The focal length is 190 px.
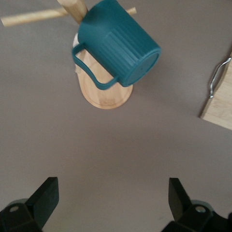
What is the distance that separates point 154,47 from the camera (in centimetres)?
24.7

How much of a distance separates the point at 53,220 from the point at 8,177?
0.20 meters

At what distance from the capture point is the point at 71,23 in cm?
46.6

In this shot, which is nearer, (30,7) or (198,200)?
(30,7)

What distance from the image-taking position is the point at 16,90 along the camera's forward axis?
0.51m

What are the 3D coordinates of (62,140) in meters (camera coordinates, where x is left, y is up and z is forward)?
(0.153, -0.071, 0.541)

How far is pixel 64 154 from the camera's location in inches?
21.74

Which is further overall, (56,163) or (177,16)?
(56,163)

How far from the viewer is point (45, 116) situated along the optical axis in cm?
52.4

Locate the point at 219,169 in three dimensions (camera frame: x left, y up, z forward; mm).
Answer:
(-326, -168, 568)

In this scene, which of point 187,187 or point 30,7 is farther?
point 187,187

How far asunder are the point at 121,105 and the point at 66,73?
165 mm

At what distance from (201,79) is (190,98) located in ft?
0.20

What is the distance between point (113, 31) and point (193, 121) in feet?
1.28

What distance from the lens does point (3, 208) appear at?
0.60m

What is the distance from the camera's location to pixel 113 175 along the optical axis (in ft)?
1.87

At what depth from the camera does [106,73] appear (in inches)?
19.16
